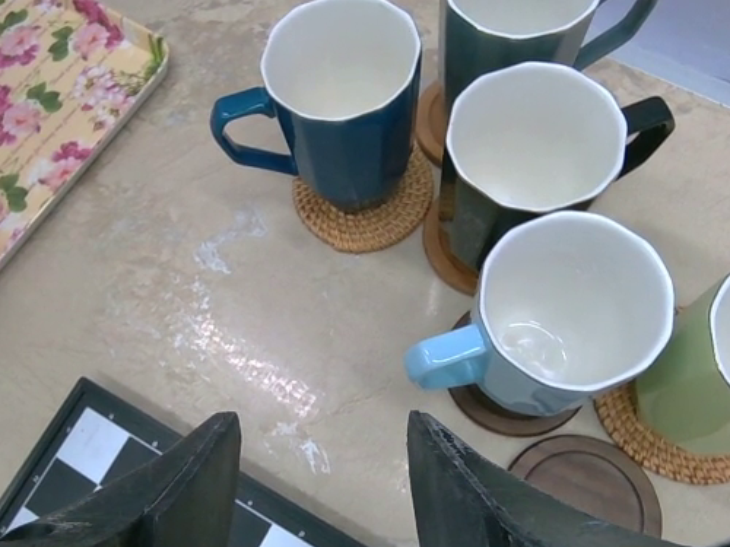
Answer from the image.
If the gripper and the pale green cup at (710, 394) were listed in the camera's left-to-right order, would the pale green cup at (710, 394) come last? yes
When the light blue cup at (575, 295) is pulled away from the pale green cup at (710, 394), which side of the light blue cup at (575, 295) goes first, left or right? left
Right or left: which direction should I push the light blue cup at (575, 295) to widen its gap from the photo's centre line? right
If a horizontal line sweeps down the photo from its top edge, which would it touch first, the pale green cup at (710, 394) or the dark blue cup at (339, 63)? the dark blue cup
